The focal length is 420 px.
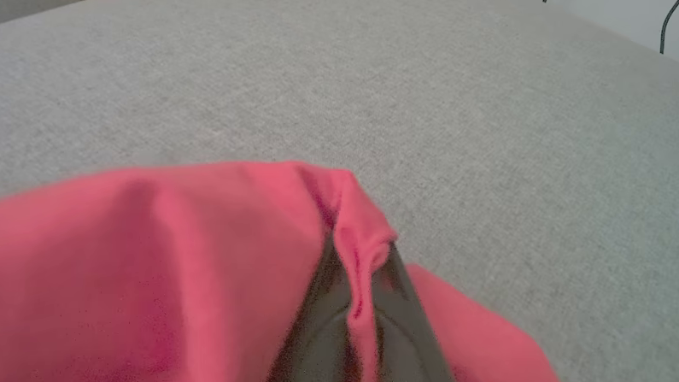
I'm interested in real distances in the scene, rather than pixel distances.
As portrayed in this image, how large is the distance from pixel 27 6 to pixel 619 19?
791 millimetres

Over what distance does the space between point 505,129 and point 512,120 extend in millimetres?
14

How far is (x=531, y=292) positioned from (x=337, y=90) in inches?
5.79

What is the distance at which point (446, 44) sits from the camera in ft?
1.031

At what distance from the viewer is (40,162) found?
0.542 feet

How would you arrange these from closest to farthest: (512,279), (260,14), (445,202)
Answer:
1. (512,279)
2. (445,202)
3. (260,14)

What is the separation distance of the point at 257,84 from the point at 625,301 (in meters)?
0.204

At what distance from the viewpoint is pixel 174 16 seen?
283 mm

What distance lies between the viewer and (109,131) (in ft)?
0.607

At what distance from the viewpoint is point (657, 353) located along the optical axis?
0.148m

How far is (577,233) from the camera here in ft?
0.614

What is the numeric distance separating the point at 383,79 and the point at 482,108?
6.4 centimetres

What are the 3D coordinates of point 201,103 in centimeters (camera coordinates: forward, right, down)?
(21.0, -6.7, -4.3)

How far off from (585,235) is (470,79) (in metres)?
0.134

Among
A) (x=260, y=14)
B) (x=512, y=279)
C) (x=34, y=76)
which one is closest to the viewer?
(x=512, y=279)

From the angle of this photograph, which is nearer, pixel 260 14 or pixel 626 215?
pixel 626 215

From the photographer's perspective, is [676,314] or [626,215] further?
[626,215]

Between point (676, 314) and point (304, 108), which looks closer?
point (676, 314)

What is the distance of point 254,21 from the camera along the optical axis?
291 mm

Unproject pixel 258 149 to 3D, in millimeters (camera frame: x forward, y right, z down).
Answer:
(189, -36, -19)

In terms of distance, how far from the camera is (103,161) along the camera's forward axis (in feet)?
0.557

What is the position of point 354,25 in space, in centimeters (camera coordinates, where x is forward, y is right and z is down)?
(31.3, 1.1, -12.3)

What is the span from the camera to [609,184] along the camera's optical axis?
0.719 feet
